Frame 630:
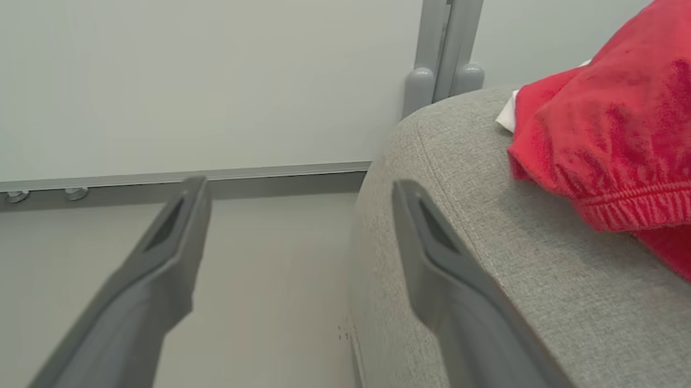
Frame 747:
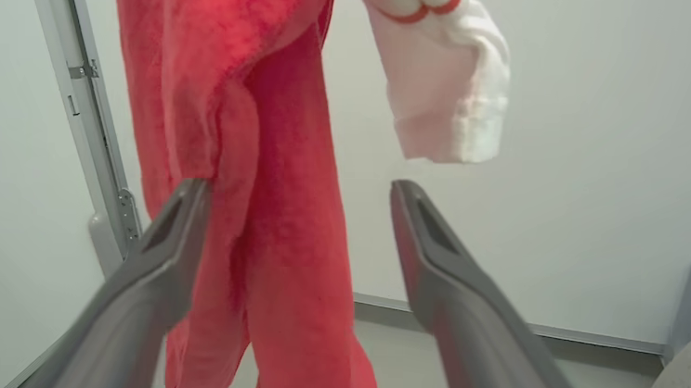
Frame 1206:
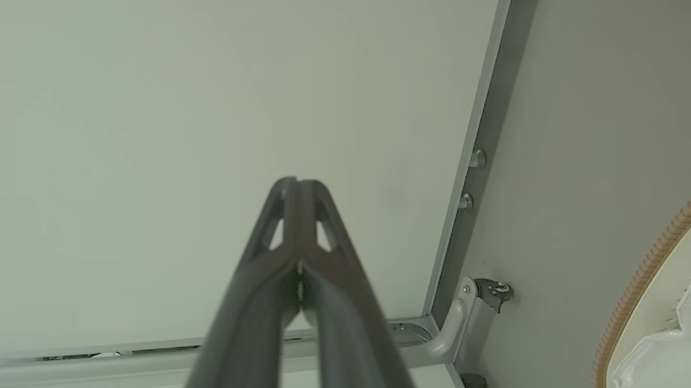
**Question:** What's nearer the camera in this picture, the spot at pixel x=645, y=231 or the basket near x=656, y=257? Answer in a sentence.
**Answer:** Comparing the spot at pixel x=645, y=231 with the basket near x=656, y=257, the nearer to the camera is the basket near x=656, y=257.

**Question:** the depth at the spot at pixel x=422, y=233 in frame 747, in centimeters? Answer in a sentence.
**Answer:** The spot at pixel x=422, y=233 in frame 747 appears at a camera distance of 9.4 cm.

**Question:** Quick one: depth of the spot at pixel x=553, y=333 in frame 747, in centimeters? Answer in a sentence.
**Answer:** The spot at pixel x=553, y=333 in frame 747 sits 77.7 cm from the camera.

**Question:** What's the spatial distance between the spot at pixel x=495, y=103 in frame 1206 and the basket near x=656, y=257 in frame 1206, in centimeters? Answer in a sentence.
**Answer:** In the real scene, the spot at pixel x=495, y=103 in frame 1206 and the basket near x=656, y=257 in frame 1206 are separated by 52.2 cm, point to point.

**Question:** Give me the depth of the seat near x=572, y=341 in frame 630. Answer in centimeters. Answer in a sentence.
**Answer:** The seat near x=572, y=341 in frame 630 is at a depth of 21.7 cm.

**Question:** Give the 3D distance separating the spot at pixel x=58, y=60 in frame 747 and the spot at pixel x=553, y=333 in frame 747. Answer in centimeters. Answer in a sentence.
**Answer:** From the spot at pixel x=58, y=60 in frame 747 to the spot at pixel x=553, y=333 in frame 747 it is 89.2 cm.

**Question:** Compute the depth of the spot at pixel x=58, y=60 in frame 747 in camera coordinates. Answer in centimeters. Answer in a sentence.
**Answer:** The camera sees the spot at pixel x=58, y=60 in frame 747 at a depth of 64.9 cm.

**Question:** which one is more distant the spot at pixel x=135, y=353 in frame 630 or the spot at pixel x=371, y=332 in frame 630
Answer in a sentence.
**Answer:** Of the spot at pixel x=135, y=353 in frame 630 and the spot at pixel x=371, y=332 in frame 630, the more distant from the viewpoint is the spot at pixel x=371, y=332 in frame 630.

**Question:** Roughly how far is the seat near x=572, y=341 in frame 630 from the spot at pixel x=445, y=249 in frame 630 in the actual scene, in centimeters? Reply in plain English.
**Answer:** Straight-line distance, the seat near x=572, y=341 in frame 630 to the spot at pixel x=445, y=249 in frame 630: 15.9 cm.

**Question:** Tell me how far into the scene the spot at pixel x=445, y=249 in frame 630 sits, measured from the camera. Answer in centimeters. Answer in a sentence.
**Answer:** Seen from the camera, the spot at pixel x=445, y=249 in frame 630 lies at a depth of 9.0 cm.

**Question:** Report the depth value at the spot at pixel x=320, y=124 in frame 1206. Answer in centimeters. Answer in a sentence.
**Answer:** The spot at pixel x=320, y=124 in frame 1206 appears at a camera distance of 76.7 cm.

